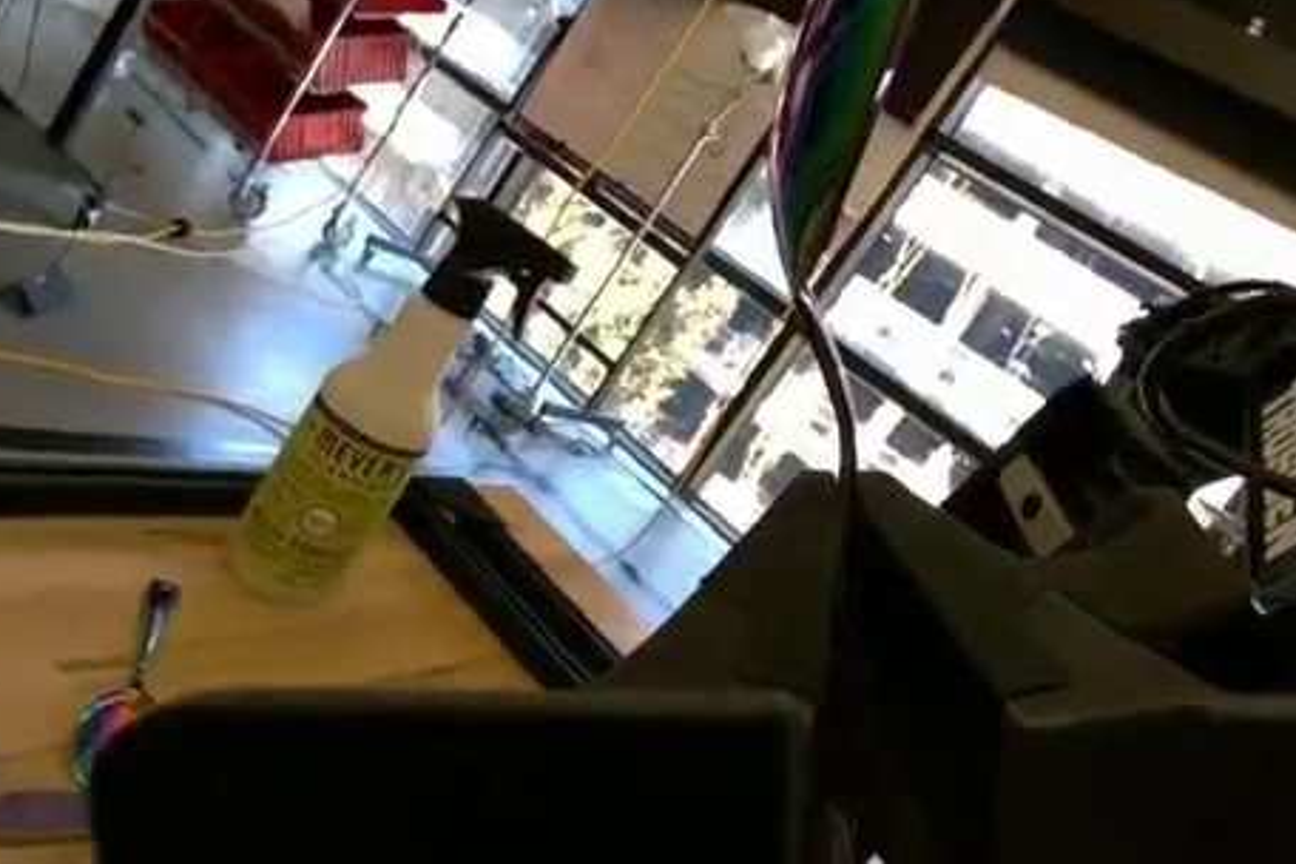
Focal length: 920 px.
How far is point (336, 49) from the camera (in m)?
3.31
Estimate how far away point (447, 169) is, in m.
3.60
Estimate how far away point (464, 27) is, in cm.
359.6
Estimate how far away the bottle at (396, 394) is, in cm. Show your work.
Real span ≈ 25.1 cm
Edge pixels: (253, 587), (521, 226)
Apparent span = √((521 − 253)² + (587 − 226)²) = 450 px
Distance = focal length × real span / apparent span = 920 × 25.1 / 450 = 51.3 cm
